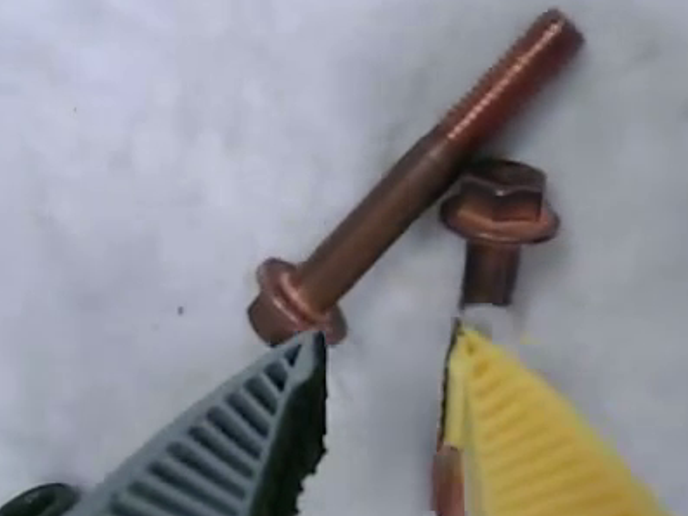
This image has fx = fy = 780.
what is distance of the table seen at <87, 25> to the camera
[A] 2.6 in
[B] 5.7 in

[B]

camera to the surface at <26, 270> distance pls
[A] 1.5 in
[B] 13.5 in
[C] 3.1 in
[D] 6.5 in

[D]

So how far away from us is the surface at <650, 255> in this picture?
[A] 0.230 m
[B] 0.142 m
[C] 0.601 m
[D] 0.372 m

[B]

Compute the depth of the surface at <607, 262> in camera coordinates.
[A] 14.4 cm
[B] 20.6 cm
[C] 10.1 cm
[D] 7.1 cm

[A]

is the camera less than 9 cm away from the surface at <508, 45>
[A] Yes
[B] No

[B]

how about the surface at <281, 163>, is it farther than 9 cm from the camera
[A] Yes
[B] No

[A]

